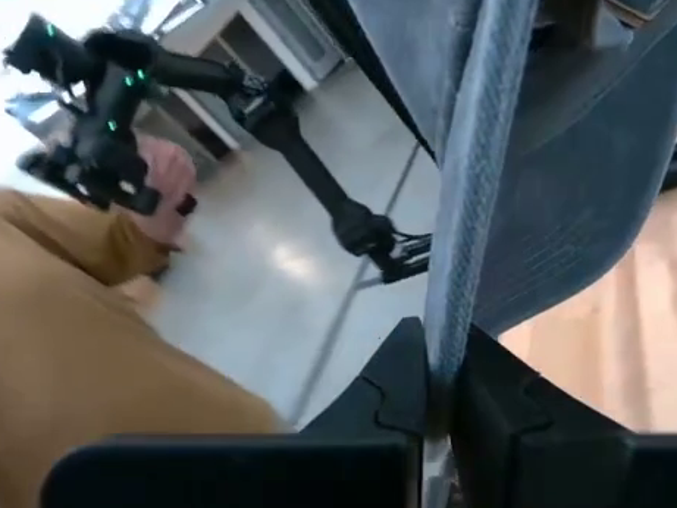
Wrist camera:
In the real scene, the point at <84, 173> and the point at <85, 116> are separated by 72 mm, point to point.
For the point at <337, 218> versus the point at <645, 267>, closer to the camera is the point at <645, 267>.
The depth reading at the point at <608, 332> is 528 mm.
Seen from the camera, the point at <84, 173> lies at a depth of 561 mm.
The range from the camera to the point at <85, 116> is 579 mm.
